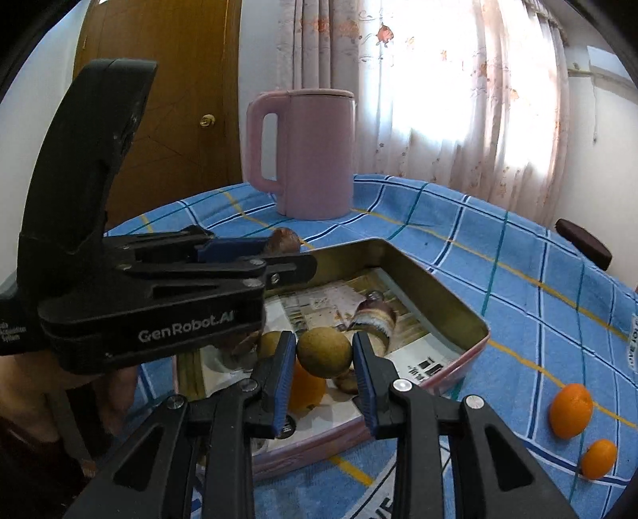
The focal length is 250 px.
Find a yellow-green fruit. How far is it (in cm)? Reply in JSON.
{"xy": [324, 352], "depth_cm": 11.0}
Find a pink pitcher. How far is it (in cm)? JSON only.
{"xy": [313, 186], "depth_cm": 36.4}
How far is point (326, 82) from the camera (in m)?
0.73
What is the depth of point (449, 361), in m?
0.16
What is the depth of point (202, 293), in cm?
6.8
